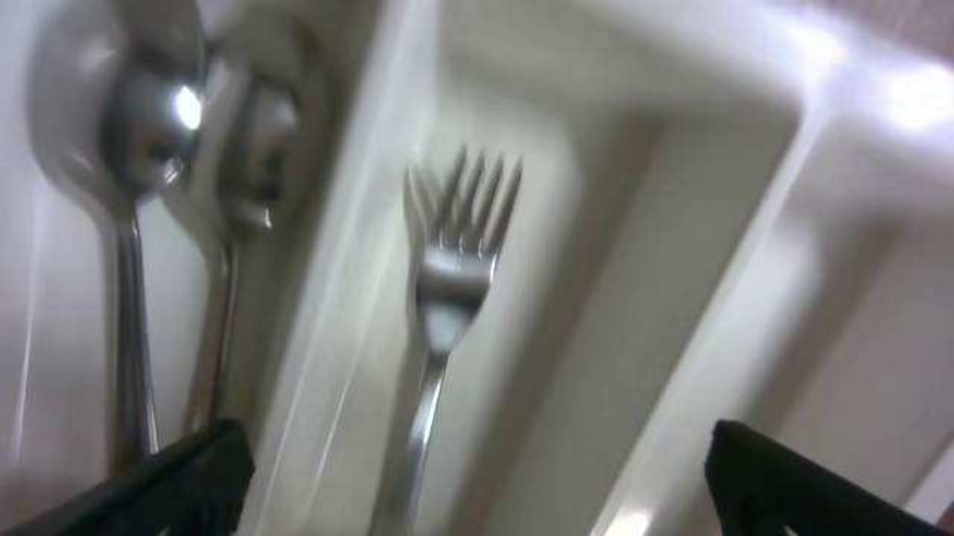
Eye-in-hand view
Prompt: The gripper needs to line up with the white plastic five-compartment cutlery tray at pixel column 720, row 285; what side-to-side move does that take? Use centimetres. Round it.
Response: 7 centimetres right.

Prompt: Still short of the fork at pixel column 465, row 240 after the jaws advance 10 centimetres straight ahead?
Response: No.

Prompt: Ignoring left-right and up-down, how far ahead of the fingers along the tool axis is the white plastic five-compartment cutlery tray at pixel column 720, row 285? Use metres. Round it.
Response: Around 0.05 metres forward.

